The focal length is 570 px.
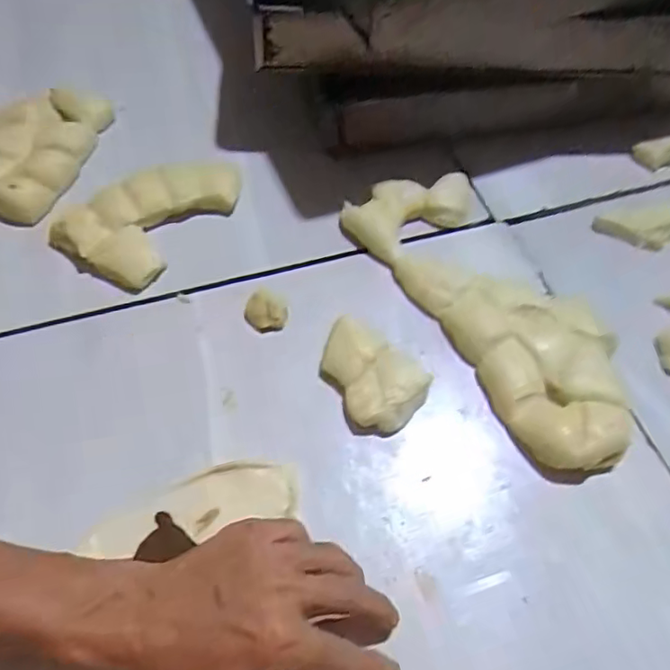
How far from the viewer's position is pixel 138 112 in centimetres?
108.7

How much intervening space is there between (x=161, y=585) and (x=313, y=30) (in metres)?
0.428

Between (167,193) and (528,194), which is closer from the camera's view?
(167,193)

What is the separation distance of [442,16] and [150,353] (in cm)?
34.6

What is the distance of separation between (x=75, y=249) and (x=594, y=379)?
41.6 centimetres

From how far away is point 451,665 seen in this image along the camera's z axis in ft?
1.321

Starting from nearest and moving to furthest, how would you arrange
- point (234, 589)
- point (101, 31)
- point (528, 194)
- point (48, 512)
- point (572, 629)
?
point (234, 589) < point (572, 629) < point (48, 512) < point (528, 194) < point (101, 31)

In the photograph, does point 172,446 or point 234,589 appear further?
point 172,446

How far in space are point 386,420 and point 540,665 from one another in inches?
7.96

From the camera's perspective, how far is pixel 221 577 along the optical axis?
29.3 cm

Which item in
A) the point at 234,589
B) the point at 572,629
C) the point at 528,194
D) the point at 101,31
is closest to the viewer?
the point at 234,589

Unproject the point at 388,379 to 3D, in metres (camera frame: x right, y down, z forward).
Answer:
(0.038, 0.032, 0.408)

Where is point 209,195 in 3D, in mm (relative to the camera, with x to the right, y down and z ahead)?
(-108, -119, 490)

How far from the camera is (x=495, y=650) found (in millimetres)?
404

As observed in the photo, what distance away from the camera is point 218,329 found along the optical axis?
446 millimetres

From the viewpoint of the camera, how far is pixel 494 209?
0.525 metres

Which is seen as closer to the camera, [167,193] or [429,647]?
[429,647]

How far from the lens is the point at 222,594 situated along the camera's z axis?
287 mm

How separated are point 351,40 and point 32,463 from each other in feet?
1.379

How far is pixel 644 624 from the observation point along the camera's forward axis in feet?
1.281

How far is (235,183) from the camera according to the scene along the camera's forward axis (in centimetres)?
49.5

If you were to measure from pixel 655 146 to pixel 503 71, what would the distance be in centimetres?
18.6

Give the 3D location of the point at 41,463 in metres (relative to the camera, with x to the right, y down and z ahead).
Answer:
(-0.226, 0.099, 0.439)
